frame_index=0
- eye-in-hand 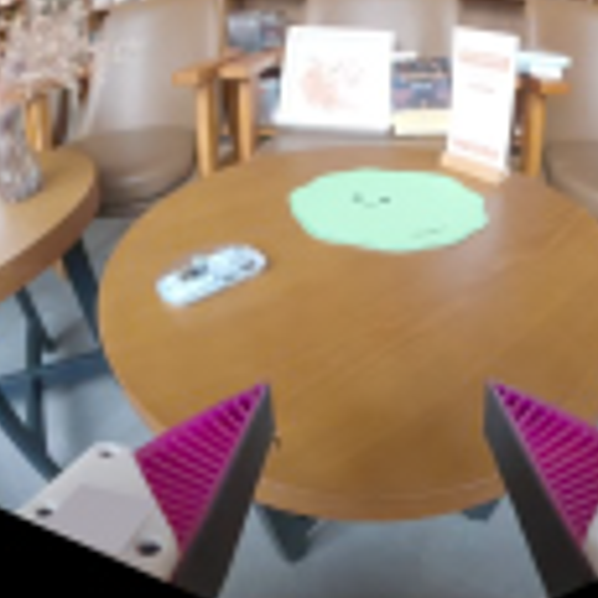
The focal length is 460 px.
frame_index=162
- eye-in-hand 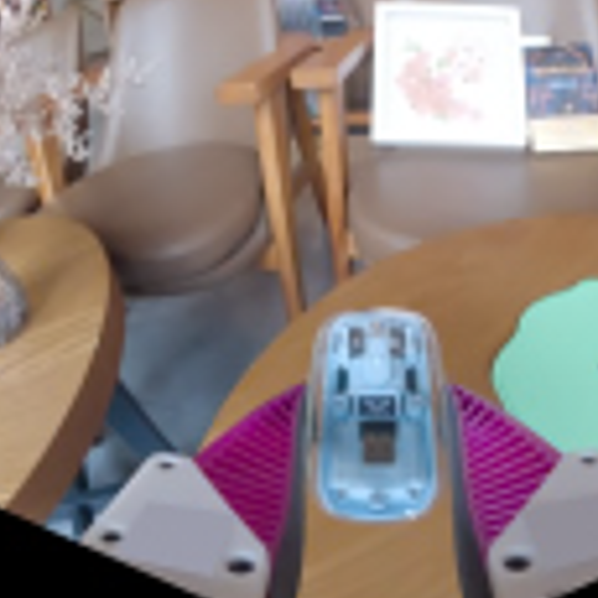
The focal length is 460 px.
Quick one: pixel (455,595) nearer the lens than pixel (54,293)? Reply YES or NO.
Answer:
YES
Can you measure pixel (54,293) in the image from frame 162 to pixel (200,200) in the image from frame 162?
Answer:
0.374 m
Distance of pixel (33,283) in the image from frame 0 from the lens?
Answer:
1.390 m
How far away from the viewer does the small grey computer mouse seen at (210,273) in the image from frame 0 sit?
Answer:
0.444 m
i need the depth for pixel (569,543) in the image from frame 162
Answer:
0.067 m
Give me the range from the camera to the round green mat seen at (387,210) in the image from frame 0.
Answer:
0.556 m
